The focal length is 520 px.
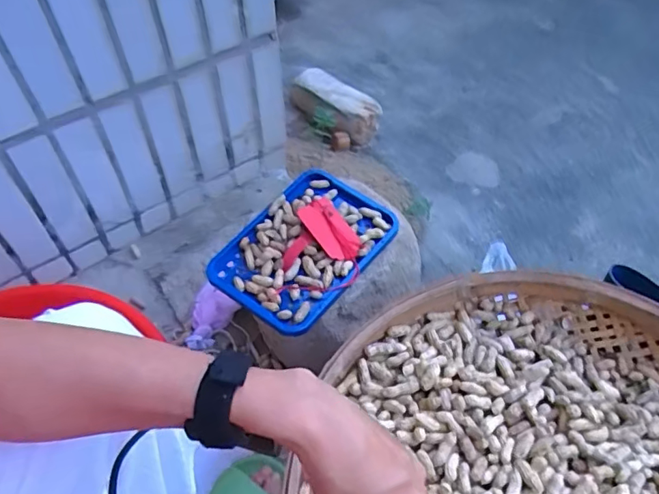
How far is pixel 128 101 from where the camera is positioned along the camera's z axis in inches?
34.61

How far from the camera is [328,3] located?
5.302ft

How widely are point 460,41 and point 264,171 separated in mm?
872

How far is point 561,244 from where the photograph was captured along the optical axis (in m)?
1.168

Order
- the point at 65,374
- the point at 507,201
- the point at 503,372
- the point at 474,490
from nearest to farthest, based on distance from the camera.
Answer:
the point at 65,374
the point at 474,490
the point at 503,372
the point at 507,201

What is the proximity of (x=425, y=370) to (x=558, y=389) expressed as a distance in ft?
0.493

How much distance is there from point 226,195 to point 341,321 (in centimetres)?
50.4

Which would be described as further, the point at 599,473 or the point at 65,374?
the point at 599,473

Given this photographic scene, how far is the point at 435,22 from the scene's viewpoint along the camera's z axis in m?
1.654

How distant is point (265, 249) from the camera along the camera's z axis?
2.415ft

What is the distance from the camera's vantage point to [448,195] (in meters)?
1.216

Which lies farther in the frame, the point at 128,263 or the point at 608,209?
the point at 608,209

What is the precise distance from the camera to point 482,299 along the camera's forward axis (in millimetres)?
662

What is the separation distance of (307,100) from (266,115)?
302 millimetres

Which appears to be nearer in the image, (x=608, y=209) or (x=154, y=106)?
(x=154, y=106)

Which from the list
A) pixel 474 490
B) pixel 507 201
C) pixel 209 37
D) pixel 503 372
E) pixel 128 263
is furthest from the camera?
pixel 507 201

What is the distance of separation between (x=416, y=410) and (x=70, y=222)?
0.718 meters

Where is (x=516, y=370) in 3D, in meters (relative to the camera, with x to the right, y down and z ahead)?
(0.217, 0.143, 0.601)

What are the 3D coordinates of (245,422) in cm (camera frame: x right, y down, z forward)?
(-4.9, 10.2, 30.1)

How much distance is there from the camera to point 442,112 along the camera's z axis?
136.3 cm

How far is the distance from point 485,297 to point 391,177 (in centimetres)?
62.3

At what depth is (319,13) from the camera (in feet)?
5.299

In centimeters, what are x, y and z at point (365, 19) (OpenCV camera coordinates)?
(11.1, -69.7, 158.6)
